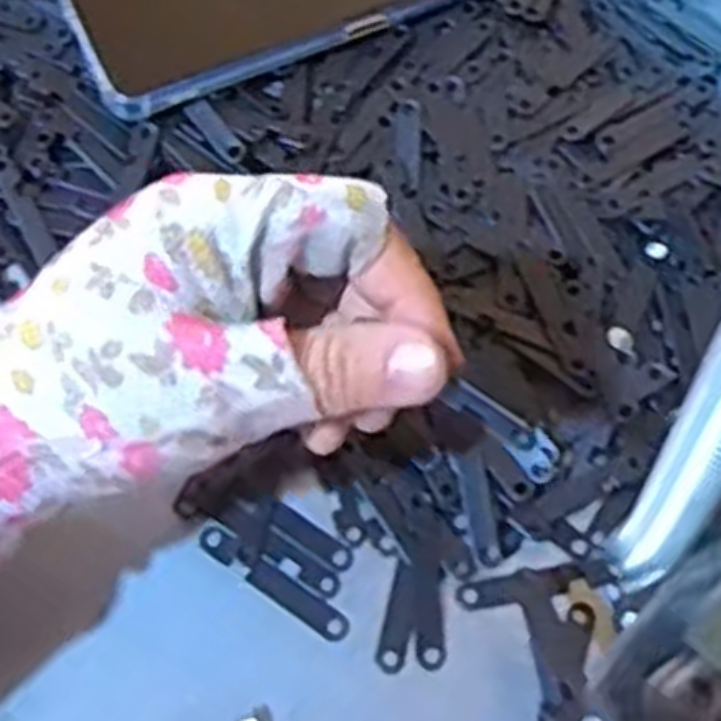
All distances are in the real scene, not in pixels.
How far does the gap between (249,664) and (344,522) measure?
0.05m

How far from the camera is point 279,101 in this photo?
0.44 metres

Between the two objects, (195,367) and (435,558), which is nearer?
(195,367)

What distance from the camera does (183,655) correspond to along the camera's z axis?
363 millimetres

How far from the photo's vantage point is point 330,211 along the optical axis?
0.922 feet

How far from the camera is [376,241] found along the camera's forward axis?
284 millimetres

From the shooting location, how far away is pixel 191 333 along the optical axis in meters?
0.27

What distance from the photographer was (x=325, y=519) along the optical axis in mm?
382

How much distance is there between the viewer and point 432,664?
36.5 centimetres

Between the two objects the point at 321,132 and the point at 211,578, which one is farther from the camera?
the point at 321,132

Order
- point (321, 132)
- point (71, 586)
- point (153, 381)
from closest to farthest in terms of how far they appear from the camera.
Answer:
point (153, 381), point (71, 586), point (321, 132)

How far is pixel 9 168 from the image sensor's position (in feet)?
1.40

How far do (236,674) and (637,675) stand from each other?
0.18 metres

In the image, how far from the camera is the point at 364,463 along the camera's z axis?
39.1 centimetres

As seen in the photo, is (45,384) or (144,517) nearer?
(45,384)

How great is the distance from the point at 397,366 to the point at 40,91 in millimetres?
216

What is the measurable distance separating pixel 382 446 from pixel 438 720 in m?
0.08

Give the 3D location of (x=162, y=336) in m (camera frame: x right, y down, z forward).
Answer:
(-0.045, -0.005, 0.273)

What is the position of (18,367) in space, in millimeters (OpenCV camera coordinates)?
(-78, 2, 275)

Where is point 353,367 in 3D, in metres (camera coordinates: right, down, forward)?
(-0.002, 0.002, 0.283)

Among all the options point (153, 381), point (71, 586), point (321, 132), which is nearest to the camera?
point (153, 381)

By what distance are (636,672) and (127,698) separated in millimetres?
196
